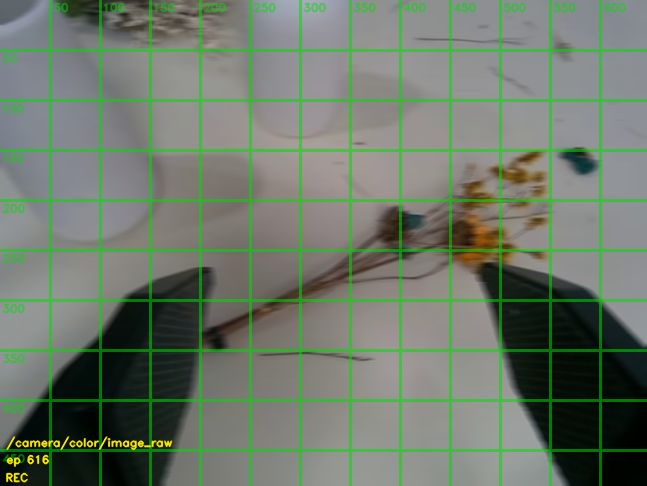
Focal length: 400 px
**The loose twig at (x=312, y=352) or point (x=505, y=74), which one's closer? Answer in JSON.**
{"estimate": "loose twig at (x=312, y=352)"}

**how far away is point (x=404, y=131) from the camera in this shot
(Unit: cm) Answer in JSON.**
{"estimate_cm": 35.7}

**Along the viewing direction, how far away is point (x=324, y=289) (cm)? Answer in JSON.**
{"estimate_cm": 26.3}

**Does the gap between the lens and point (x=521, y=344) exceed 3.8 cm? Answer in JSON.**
{"estimate": true}

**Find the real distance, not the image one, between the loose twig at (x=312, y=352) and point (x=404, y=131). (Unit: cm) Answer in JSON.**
{"estimate_cm": 21.6}

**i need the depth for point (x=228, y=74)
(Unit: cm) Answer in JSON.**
{"estimate_cm": 37.9}

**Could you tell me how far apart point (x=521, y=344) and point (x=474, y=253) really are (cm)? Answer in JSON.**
{"estimate_cm": 19.5}

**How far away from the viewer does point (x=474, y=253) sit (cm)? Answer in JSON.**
{"estimate_cm": 26.8}

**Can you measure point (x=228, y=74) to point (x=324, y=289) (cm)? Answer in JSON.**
{"estimate_cm": 24.0}

